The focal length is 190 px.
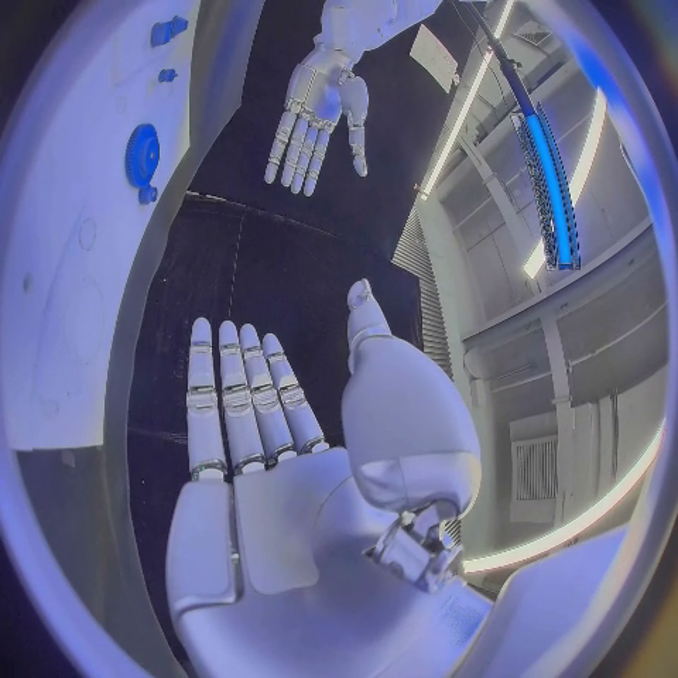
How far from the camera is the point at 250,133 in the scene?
610 mm

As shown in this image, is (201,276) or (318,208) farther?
(318,208)

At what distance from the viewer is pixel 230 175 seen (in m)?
0.707

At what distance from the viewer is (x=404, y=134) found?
28.77 inches

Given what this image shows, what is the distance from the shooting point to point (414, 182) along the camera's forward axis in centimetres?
89.5

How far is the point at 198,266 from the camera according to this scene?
68.5cm

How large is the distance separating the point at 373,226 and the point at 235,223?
2.466ft

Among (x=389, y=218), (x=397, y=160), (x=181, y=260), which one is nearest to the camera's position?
(x=181, y=260)

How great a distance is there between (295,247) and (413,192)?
0.730 meters

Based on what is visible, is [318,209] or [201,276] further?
[318,209]

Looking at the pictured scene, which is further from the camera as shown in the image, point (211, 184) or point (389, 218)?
point (389, 218)

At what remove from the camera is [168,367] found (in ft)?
1.812

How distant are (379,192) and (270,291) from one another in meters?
0.721

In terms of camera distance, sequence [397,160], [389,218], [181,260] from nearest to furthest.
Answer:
1. [181,260]
2. [397,160]
3. [389,218]

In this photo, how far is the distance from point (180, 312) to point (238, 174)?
57.3 centimetres

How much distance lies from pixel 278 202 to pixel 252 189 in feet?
0.477

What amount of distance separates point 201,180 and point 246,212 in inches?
10.69

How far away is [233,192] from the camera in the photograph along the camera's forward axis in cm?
75.9

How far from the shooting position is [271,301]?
782 millimetres

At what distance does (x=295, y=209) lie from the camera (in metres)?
0.887

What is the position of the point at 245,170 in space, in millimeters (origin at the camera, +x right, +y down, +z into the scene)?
(-406, -628, 703)

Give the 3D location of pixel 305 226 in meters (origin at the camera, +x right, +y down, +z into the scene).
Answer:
(-0.140, -0.475, 0.941)

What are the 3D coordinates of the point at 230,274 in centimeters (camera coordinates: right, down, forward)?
(-43.9, -22.1, 74.3)
